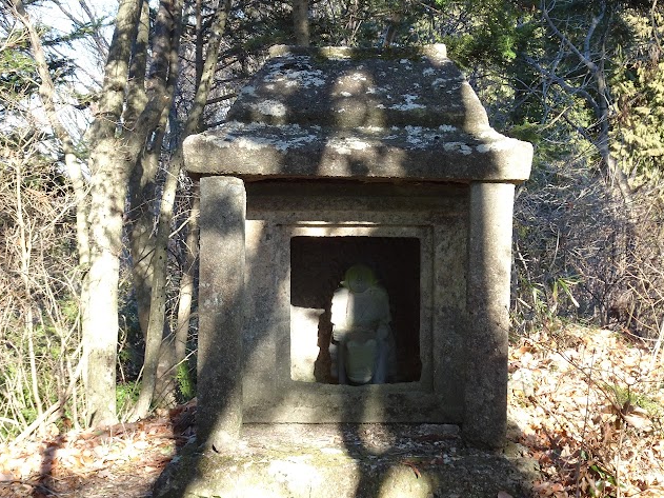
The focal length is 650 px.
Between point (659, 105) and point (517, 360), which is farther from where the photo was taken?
point (659, 105)

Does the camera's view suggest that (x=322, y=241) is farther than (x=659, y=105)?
No

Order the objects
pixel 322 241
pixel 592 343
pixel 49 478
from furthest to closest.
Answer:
1. pixel 592 343
2. pixel 322 241
3. pixel 49 478

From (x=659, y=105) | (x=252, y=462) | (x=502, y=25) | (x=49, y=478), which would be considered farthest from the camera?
(x=659, y=105)

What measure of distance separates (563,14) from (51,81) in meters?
9.36

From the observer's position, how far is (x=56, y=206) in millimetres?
7176

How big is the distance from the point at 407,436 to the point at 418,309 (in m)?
1.52

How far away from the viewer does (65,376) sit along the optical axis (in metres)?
7.24

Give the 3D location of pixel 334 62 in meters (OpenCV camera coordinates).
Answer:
(0.02, -1.25, 4.38)

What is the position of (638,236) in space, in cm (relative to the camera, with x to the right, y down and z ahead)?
(432, -18, 900)

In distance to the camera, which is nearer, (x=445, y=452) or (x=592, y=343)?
(x=445, y=452)

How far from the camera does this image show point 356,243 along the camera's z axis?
214 inches

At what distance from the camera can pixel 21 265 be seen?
268 inches

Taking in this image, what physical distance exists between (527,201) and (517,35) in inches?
108

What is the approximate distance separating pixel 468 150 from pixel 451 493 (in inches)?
74.6

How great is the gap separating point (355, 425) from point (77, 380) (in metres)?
4.39

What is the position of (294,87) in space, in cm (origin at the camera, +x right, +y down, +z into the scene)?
(-23, -101, 408)

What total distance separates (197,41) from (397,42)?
3325mm

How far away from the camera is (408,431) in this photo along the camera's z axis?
13.3 ft

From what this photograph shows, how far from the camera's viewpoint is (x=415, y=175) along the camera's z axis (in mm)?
3648

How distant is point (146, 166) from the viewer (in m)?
10.0

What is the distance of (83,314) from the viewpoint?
7.53 m

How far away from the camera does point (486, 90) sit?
13667mm
